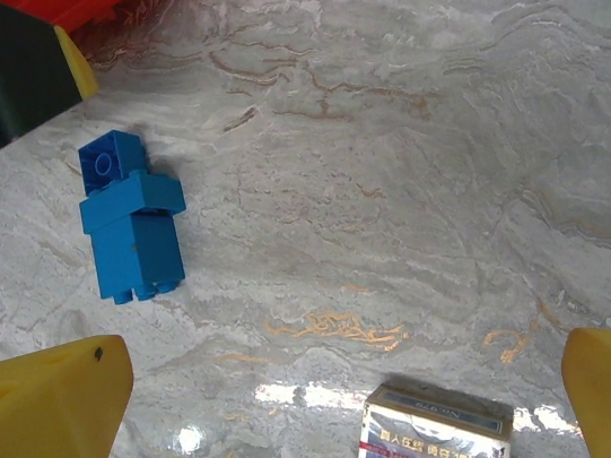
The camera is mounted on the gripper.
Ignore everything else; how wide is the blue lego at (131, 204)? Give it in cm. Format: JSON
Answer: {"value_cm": 5.5}
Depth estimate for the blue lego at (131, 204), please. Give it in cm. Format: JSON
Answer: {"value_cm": 23.5}
